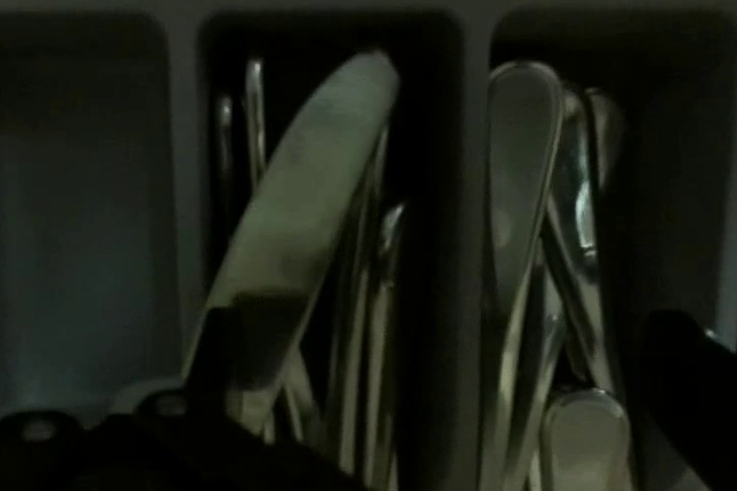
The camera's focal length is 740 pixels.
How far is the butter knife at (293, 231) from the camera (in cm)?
15.5
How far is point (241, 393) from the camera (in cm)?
14.4
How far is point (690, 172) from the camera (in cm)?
18.4
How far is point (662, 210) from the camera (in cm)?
19.5
